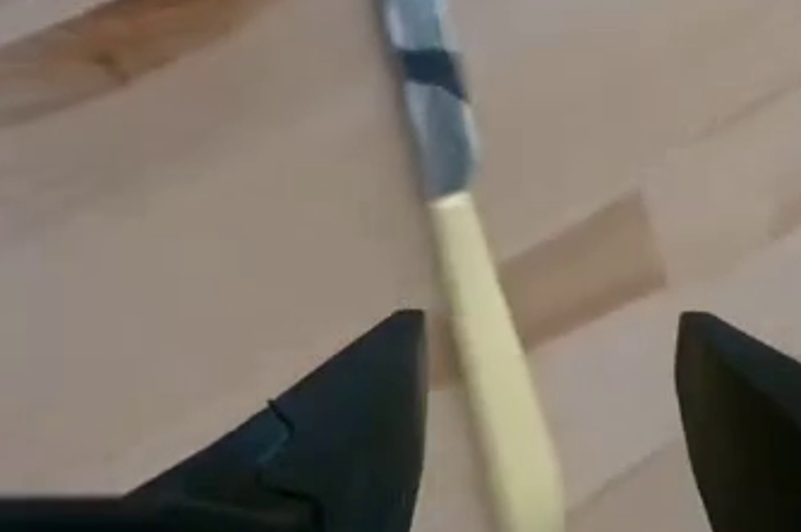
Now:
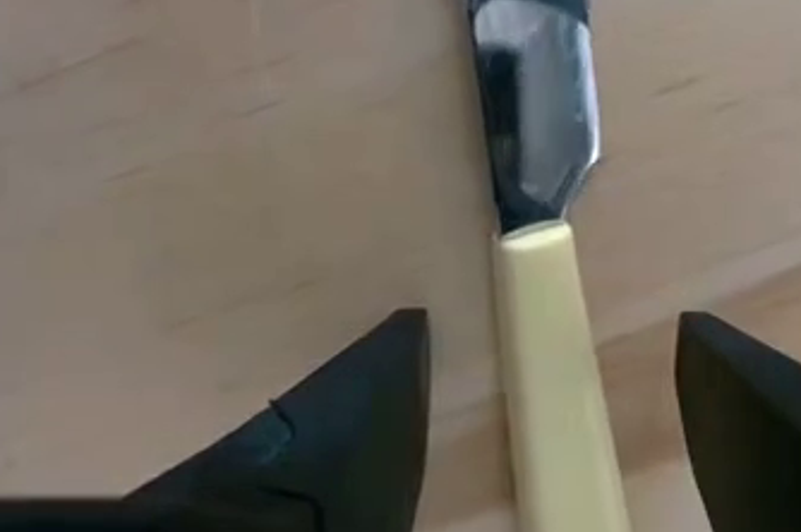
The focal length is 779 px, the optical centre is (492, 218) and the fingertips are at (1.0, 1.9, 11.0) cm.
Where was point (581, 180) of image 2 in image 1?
[473, 165]
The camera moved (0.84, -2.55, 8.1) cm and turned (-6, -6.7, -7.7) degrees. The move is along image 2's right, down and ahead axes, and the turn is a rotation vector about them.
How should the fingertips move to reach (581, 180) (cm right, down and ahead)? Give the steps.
Same point in image 1: (473, 165)
Lens distortion: small
Corrected for the turn = (473, 165) rotated by (6, 6.7, 7.7) degrees = (577, 86)
Disparity in y = 86 − 180 = -94 px
Pixels from centre = 86 − 218 = -132 px
Depth = (focal length × move down − pixels from centre × move ahead) ÷ disparity = (779 × (-2.55) − (-132) × 8.1) ÷ (-94) = (-1986.45 − (-1069.2)) ÷ (-94) = -917.25 ÷ (-94) = 9.8 cm
Right of the camera = (x − centre x) × depth ÷ focal length = (581 − 492) × 9.8 ÷ 779 = 1.1 cm
Down from the camera = (y − centre y) × depth ÷ focal length = (180 − 218) × 9.8 ÷ 779 = -0.5 cm
From the fingertips = (right, down, depth) − fingertips = (1.1, -0.5, 9.8) − (1.0, 1.9, 11.0) = (0.1, -2.4, -1.2) cm
If I closed now, would that point be between the fingertips? no
